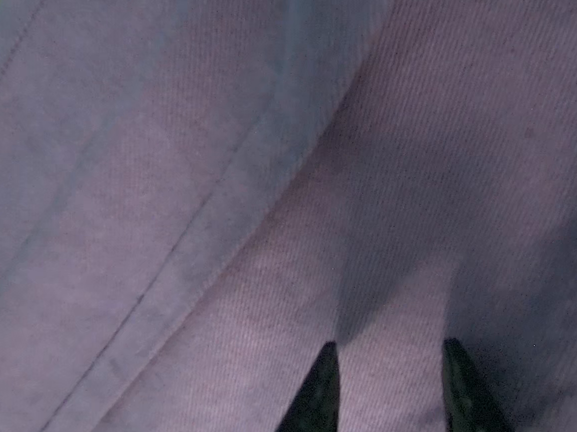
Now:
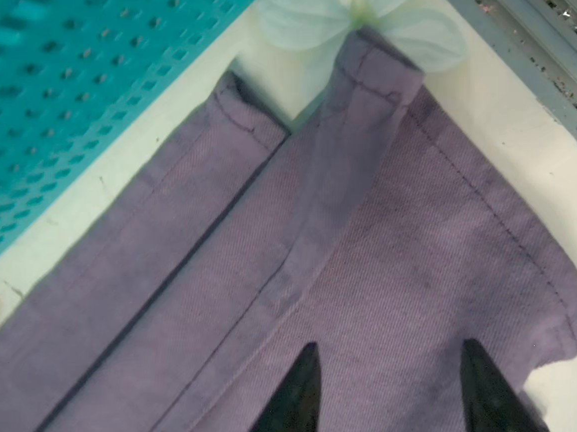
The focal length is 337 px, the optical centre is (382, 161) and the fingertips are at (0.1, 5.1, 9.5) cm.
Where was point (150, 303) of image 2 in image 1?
[70, 180]
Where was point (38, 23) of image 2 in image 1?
out of view
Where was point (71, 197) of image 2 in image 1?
out of view
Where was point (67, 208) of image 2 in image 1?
out of view
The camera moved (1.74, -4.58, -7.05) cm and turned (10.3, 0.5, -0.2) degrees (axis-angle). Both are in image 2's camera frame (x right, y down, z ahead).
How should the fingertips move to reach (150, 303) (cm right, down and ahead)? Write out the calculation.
Same point in image 1: (70, 180)
Lens distortion: small
Corrected for the turn = (70, 180) rotated by (-10.3, -0.5, 0.2) degrees = (56, 241)
Parallax in x = 56 - 150 = -94 px
Pixels from centre = 56 - 382 = -326 px
Depth = (focal length * move right - pixels from centre * move ahead) / parallax = (337 * 1.74 - (-326) * (-7.05)) / (-94) = (586.38 - 2298.3) / (-94) = -1711.92 / (-94) = 18.2 cm
Right of the camera: about -12.6 cm
Down from the camera: about 7.2 cm
From the fingertips = (right, down, depth) - fingertips = (-12.6, 7.2, 18.2) - (0.1, 5.1, 9.5) = (-12.7, 2.1, 8.7) cm
Would closing now pinch that exact spot? no
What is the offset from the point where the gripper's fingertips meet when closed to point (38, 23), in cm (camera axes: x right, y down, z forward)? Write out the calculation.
Same point in image 1: out of view, so can't triangulate
Depth by eye: about 9.7 cm
Right of the camera: about -10.0 cm
Down from the camera: about -3.7 cm
From the fingertips = (right, down, depth) - fingertips = (-10.0, -3.7, 9.7) - (0.1, 5.1, 9.5) = (-10.1, -8.8, 0.2) cm
Would closing now pinch that exact spot? no
